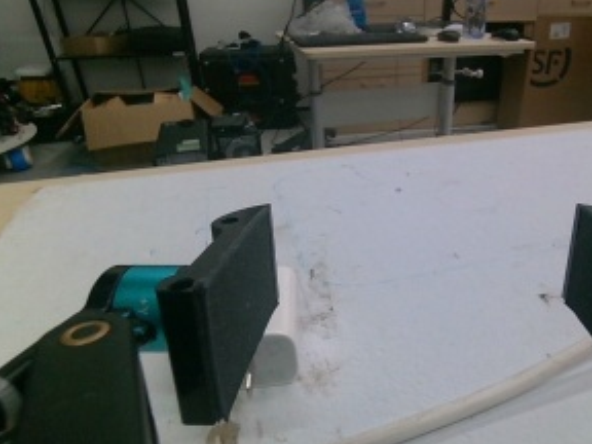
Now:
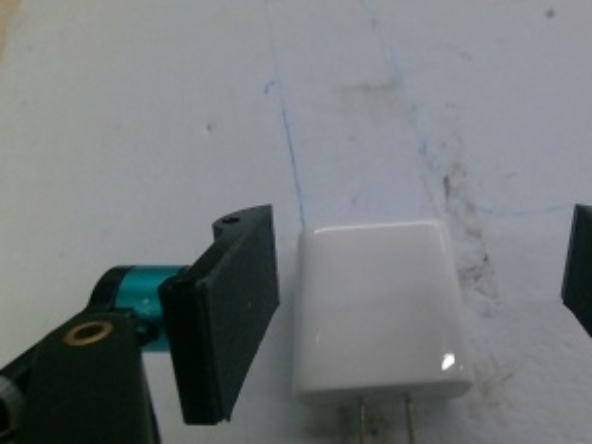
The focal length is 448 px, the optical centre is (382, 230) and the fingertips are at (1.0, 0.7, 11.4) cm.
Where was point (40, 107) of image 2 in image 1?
[29, 246]
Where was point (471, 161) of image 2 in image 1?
[331, 260]
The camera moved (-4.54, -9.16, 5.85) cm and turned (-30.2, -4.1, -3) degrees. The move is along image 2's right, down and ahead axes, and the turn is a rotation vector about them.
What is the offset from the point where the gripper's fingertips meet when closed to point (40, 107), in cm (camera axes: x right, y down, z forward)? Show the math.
Match in image 1: (29, 246)
Lens distortion: small
Without the rotation = (29, 246) rotated by (30.2, 4.1, 3) degrees = (40, -24)
Disparity in y = -24 - 107 = -131 px
Pixels from centre = -24 - 230 = -254 px
Depth = (focal length * move down - pixels from centre * move ahead) / disparity = (448 * (-9.16) - (-254) * 5.85) / (-131) = (-4103.68 - (-1485.9)) / (-131) = -2617.78 / (-131) = 20.0 cm
Right of the camera ≈ -15.5 cm
Down from the camera ≈ -5.5 cm
From the fingertips = (right, down, depth) - fingertips = (-15.5, -5.5, 20.0) - (1.0, 0.7, 11.4) = (-16.5, -6.2, 8.6) cm
Between the fingers? no
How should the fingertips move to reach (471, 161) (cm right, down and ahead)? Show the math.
Match in image 1: (331, 260)
Lens distortion: small
Without the rotation = (331, 260) rotated by (30.2, 4.1, 3) degrees = (365, 6)
Disparity in y = 6 - 161 = -155 px
Pixels from centre = 6 - 230 = -224 px
Depth = (focal length * move down - pixels from centre * move ahead) / disparity = (448 * (-9.16) - (-224) * 5.85) / (-155) = (-4103.68 - (-1310.4)) / (-155) = -2793.28 / (-155) = 18.0 cm
Right of the camera = (x - centre x) * depth / focal length = (471 - 382) * 18.0 / 448 = 3.6 cm
Down from the camera = (y - centre y) * depth / focal length = (161 - 230) * 18.0 / 448 = -2.8 cm
From the fingertips = (right, down, depth) - fingertips = (3.6, -2.8, 18.0) - (1.0, 0.7, 11.4) = (2.6, -3.5, 6.6) cm
Between the fingers? no
